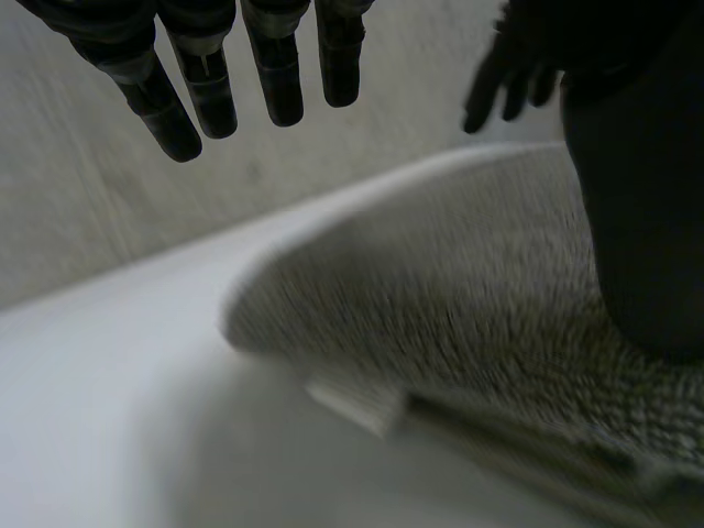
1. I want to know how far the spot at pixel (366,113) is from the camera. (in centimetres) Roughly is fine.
Maybe 77cm.
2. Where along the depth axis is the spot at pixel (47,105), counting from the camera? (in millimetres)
Looks like 501mm.
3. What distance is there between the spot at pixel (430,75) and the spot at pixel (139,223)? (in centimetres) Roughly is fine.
I'd say 60cm.
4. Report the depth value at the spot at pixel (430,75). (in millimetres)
Somewhere near 844mm.
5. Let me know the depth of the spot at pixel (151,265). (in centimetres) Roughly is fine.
54cm from the camera.
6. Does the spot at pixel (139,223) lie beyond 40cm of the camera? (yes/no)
Yes
